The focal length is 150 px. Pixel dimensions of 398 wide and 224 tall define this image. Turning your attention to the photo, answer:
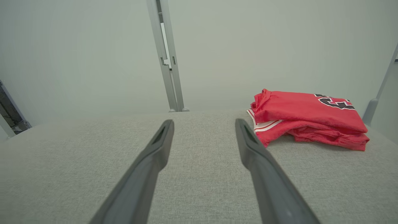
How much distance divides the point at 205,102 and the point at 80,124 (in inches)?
20.43

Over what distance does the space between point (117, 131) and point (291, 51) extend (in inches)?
28.47

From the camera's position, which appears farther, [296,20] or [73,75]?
[73,75]

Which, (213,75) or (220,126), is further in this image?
(213,75)

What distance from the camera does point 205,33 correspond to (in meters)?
0.64

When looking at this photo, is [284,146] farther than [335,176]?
Yes

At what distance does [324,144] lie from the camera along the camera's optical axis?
0.953 ft

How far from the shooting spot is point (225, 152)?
29.3 cm

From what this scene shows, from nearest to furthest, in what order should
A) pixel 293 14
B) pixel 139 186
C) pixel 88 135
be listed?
pixel 139 186, pixel 88 135, pixel 293 14

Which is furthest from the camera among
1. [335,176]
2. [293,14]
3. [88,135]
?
[293,14]

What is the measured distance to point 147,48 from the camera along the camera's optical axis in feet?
2.25

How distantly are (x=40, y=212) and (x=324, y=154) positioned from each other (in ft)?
1.57

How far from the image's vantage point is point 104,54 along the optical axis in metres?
0.71

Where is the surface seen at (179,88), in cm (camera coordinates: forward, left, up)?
(76.4, 9.4, 10.9)

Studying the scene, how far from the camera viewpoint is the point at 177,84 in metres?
0.75

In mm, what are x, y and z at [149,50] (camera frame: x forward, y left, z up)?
(690, 222, 272)

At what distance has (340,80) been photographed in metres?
0.68

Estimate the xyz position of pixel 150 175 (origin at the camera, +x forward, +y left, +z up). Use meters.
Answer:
(0.072, 0.023, -0.030)

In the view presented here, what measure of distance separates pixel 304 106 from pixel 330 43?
51.8 cm

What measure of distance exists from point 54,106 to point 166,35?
795 mm

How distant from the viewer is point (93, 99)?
0.83 m

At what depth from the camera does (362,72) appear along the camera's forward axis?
0.65 metres

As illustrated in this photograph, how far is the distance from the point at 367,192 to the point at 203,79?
2.068 feet
